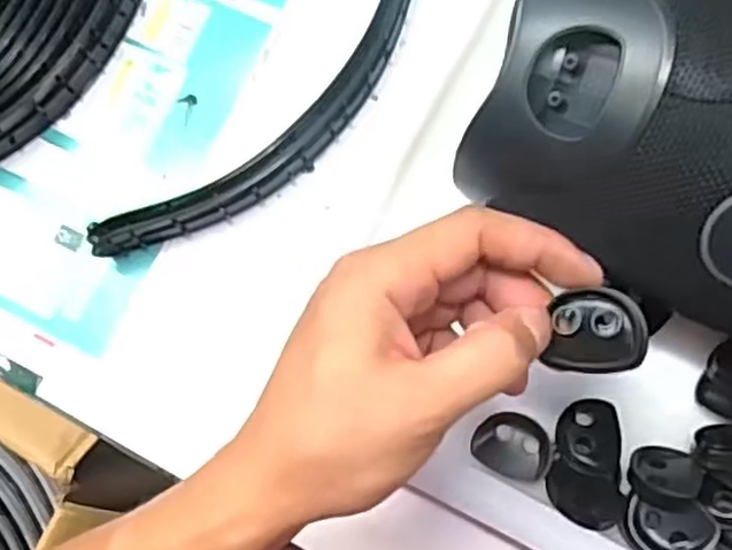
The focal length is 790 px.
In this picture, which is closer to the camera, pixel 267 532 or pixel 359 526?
pixel 267 532

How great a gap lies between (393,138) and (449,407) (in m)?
0.22

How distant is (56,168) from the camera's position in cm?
44.7

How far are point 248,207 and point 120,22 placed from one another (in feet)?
0.42

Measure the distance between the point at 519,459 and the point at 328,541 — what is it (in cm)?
10.3

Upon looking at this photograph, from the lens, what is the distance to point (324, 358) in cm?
25.7

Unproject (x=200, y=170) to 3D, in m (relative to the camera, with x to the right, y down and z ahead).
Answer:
(-0.092, -0.056, 0.440)

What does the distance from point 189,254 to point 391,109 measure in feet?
0.43

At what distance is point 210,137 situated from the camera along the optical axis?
0.44 metres

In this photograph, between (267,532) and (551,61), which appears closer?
(267,532)

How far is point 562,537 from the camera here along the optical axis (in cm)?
34.3

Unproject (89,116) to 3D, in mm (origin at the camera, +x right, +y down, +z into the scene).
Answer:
(-157, -88, 449)

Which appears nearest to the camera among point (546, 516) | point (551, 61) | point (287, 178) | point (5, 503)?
point (551, 61)

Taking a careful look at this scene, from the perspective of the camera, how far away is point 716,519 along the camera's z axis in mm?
344

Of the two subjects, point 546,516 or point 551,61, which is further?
point 546,516

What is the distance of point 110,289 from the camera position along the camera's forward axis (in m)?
0.42

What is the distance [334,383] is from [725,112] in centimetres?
15.4

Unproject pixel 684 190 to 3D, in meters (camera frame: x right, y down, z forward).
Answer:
(0.107, -0.027, 0.281)

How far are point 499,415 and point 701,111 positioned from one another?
16.4 cm

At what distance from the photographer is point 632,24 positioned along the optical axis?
10.92 inches

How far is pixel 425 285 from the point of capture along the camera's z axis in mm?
270

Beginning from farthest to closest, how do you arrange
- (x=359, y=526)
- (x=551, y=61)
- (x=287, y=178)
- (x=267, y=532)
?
1. (x=287, y=178)
2. (x=359, y=526)
3. (x=551, y=61)
4. (x=267, y=532)

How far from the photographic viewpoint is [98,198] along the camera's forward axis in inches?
17.31
